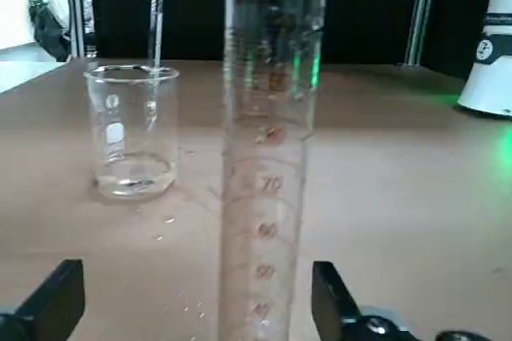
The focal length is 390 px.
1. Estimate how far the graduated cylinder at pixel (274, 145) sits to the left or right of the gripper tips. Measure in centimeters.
Just about 2.6 cm to the right.
